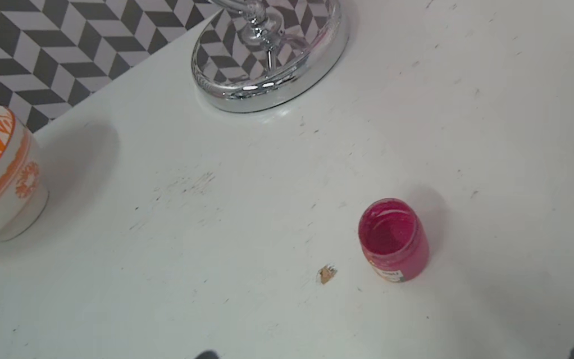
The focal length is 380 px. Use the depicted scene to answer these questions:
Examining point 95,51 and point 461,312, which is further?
point 95,51

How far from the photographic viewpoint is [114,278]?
291mm

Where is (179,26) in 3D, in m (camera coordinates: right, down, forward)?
(-0.120, -0.169, 0.473)

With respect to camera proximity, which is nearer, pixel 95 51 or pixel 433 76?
pixel 433 76

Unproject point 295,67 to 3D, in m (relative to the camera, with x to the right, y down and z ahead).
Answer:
(0.010, -0.086, 0.309)

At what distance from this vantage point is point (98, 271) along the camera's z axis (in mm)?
302

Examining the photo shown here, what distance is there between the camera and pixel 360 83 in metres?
0.30

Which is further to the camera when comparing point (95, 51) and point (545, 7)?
point (95, 51)

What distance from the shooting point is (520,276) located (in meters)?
0.18

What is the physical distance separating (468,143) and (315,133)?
0.11m

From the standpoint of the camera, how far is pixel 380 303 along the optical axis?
0.662ft

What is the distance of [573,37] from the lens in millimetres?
235

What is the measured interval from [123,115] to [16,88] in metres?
0.14

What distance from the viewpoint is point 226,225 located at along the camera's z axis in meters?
0.28

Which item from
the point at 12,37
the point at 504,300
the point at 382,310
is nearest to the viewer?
the point at 504,300

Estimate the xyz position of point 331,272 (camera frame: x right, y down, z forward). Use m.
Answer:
(0.028, 0.051, 0.224)

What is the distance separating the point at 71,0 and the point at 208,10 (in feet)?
0.43

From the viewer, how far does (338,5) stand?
13.23 inches

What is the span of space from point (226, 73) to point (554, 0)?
0.925 feet

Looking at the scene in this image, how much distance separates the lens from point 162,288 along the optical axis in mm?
270

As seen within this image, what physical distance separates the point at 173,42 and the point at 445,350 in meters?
0.40

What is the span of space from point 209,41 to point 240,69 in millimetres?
65

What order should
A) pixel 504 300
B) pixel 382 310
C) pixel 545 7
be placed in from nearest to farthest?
pixel 504 300 < pixel 382 310 < pixel 545 7
